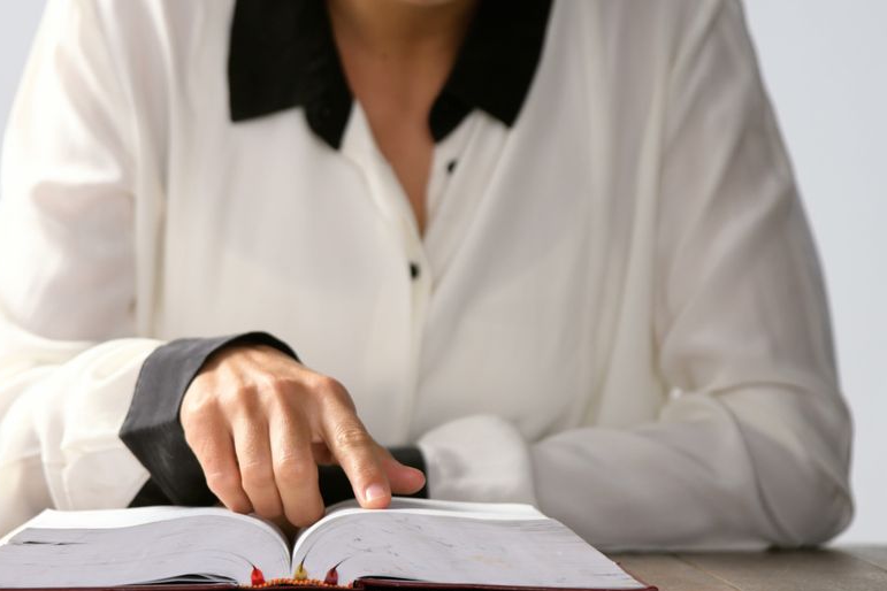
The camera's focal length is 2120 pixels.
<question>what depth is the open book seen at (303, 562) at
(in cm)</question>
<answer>Estimated at 90.5 centimeters.</answer>
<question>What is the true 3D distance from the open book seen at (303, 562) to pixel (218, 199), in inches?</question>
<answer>~17.6 inches</answer>
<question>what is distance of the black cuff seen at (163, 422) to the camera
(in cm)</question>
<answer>It's roughly 102.4 centimeters from the lens.</answer>
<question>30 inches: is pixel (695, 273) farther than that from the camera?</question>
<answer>yep</answer>
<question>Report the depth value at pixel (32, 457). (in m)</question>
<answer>That's 1.137 meters.</answer>
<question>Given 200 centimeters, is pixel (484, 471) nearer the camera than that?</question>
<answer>yep</answer>
